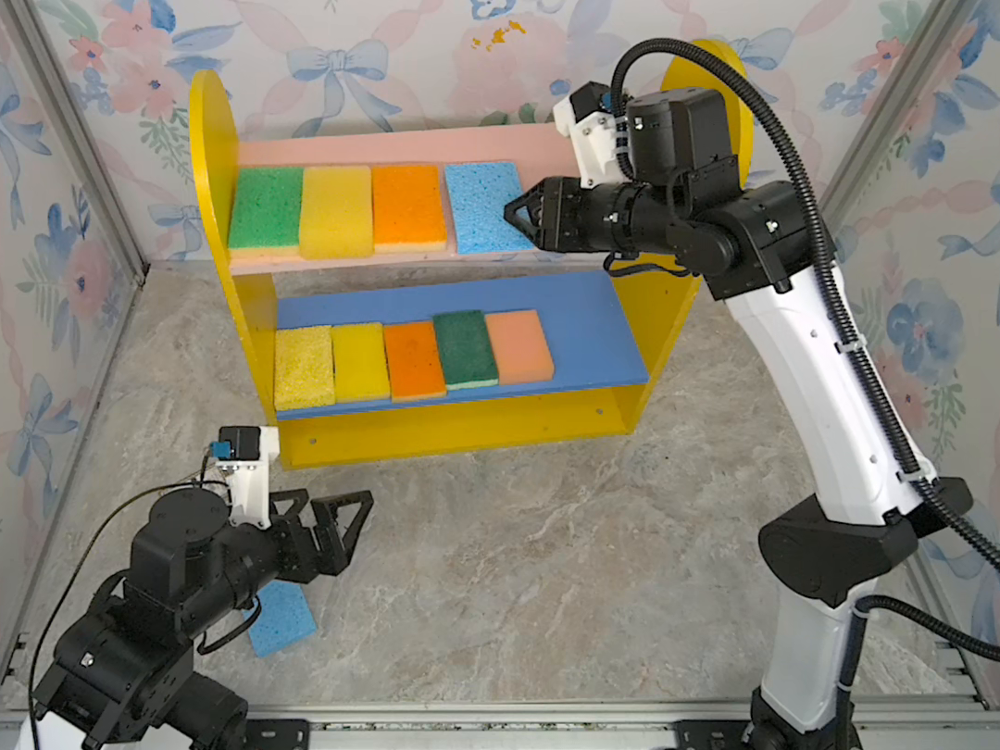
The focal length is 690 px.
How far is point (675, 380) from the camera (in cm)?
108.2
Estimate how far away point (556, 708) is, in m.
0.80
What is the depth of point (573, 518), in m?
0.94
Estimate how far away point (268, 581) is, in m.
0.61
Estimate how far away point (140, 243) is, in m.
1.22
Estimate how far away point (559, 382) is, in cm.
90.3
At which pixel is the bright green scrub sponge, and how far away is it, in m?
(265, 206), 0.687 m
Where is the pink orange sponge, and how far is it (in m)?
(521, 352), 0.911 m
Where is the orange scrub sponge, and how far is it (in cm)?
(412, 355), 91.0 cm
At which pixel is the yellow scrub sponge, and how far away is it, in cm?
(361, 350), 91.7 cm
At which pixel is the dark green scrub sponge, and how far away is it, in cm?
(463, 338), 92.4 cm
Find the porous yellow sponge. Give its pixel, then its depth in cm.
(304, 355), 91.1 cm
